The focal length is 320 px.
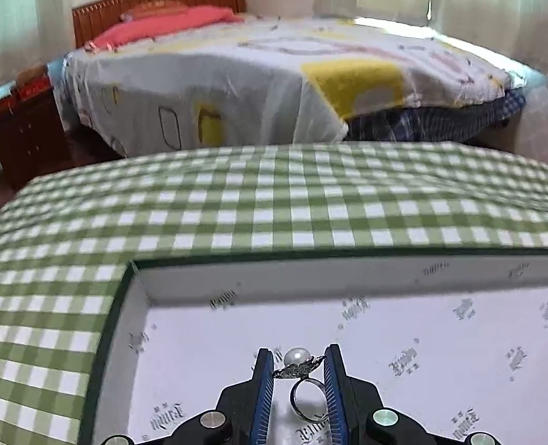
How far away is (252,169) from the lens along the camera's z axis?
31.0cm

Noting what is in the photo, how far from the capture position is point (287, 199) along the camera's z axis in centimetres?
26.6

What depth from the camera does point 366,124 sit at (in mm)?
476

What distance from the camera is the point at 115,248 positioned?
227 mm

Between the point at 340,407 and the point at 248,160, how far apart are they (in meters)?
0.28

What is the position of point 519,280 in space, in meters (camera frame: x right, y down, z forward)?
(0.175, 0.034, 0.177)

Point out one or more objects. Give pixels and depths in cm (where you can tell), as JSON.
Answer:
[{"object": "wooden nightstand", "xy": [27, 133]}, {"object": "shallow white-lined box", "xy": [244, 279], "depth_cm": 17.3}, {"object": "pearl", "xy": [301, 370], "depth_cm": 12.6}, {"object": "bed", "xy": [269, 76], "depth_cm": 41.9}]

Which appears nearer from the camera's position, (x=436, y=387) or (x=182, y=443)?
(x=182, y=443)

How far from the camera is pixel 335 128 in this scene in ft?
1.30

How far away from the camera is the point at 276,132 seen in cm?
44.3

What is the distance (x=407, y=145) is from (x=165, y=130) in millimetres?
559

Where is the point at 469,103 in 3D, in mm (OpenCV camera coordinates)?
(536, -364, 743)

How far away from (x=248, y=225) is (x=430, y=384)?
0.17 m

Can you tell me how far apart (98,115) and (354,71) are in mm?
1185

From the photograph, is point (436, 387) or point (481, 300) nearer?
point (436, 387)

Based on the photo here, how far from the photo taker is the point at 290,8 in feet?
6.43

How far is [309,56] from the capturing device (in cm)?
47.1

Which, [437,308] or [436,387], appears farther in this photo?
[437,308]
